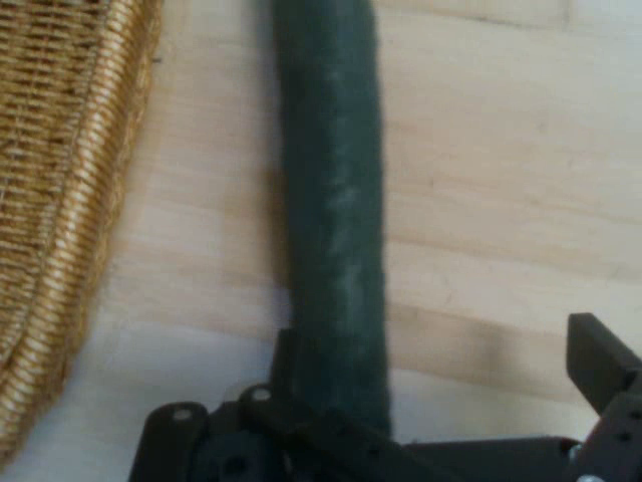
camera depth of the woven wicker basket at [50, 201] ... 242 mm
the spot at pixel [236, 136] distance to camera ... 253 mm
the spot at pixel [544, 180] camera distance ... 243 mm
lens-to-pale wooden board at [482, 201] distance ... 245 mm
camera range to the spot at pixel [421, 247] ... 244 mm
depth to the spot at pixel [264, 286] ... 244 mm
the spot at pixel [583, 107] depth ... 243 mm
